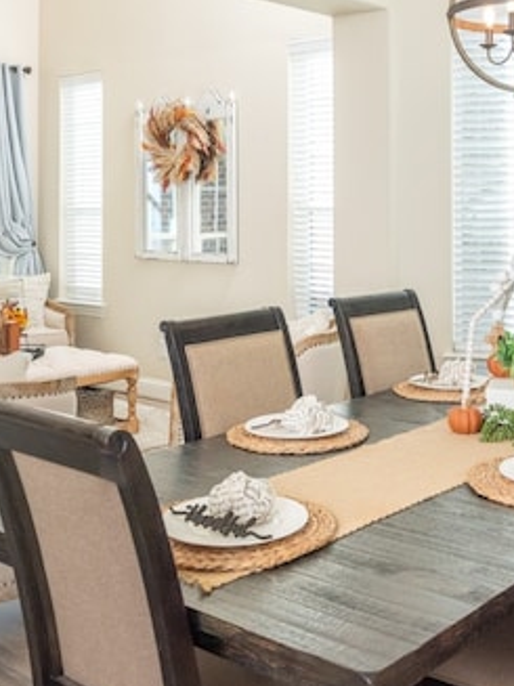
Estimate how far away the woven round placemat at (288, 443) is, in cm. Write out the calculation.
Edges: (226, 442), (369, 435)
Actual span ≈ 37.8 cm
Span in pixels = √((369 - 226)² + (442 - 435)²) = 143 px
Focal length ≈ 1010 px
Depth = focal length × actual span / span in pixels = 1010 × 37.8 / 143 = 267.0 cm
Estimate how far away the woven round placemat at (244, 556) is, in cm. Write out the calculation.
Edges: (177, 566), (336, 522)
Actual span ≈ 29.8 cm
Span in pixels = √((336 - 177)² + (566 - 522)²) = 165 px
Depth = focal length × actual span / span in pixels = 1010 × 29.8 / 165 = 182.4 cm
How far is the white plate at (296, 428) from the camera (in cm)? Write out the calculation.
Edges: (243, 425), (350, 425)
Actual span ≈ 29.3 cm
Span in pixels = 350 - 243 = 107 px
Depth = focal length × actual span / span in pixels = 1010 × 29.3 / 107 = 276.6 cm
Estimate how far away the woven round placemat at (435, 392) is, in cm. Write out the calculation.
Edges: (393, 387), (478, 400)
Actual span ≈ 29.0 cm
Span in pixels = √((478 - 393)² + (400 - 387)²) = 86 px
Depth = focal length × actual span / span in pixels = 1010 × 29.0 / 86 = 340.6 cm
